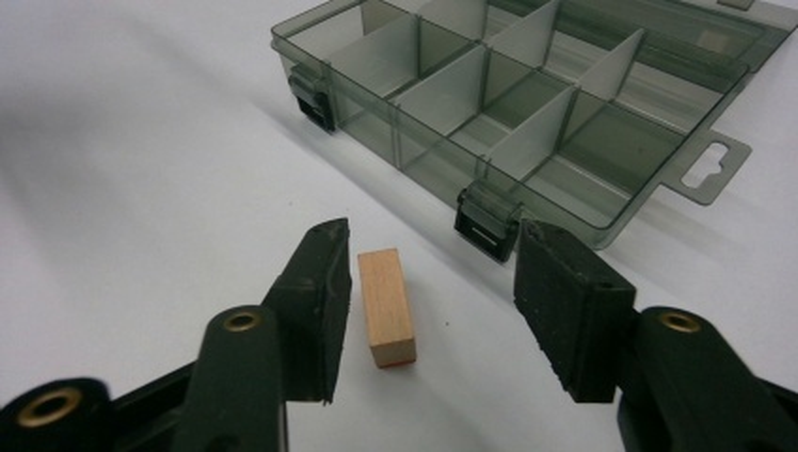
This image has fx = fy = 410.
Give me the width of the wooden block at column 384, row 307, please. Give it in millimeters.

16 millimeters

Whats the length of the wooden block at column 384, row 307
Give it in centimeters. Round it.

4 centimeters

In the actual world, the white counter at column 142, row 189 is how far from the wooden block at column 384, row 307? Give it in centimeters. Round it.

15 centimeters

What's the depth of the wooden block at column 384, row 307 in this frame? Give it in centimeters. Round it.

14 centimeters

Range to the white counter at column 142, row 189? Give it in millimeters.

207 millimeters

